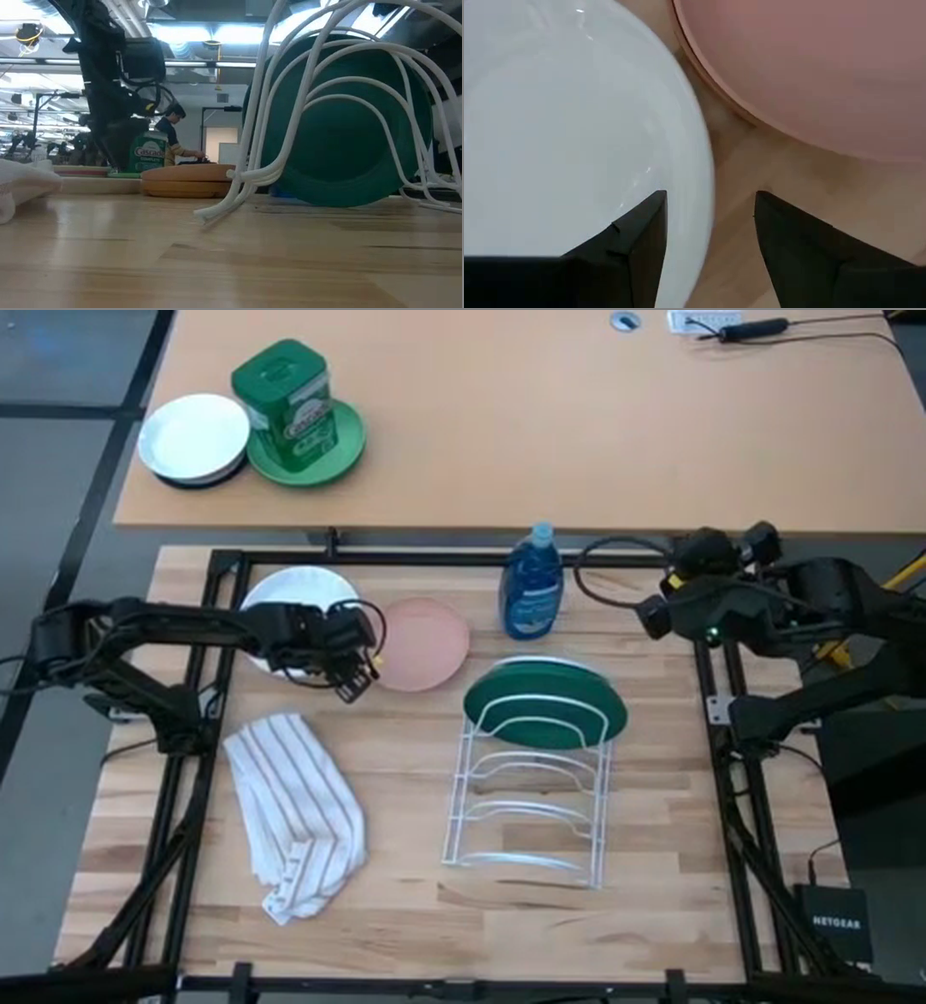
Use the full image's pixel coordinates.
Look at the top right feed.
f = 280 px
Q: Fingertips to the pink plate @ (x=812, y=69), what's the distance?
A: 9.8 centimeters.
